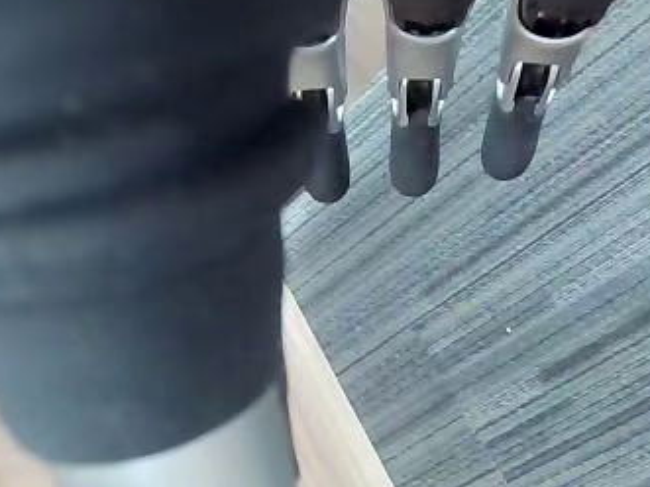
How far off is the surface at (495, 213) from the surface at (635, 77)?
17.6cm.

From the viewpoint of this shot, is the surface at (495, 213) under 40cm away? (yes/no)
No.

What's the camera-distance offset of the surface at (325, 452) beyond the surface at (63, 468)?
55.4cm.

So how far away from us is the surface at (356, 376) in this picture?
67.7cm.

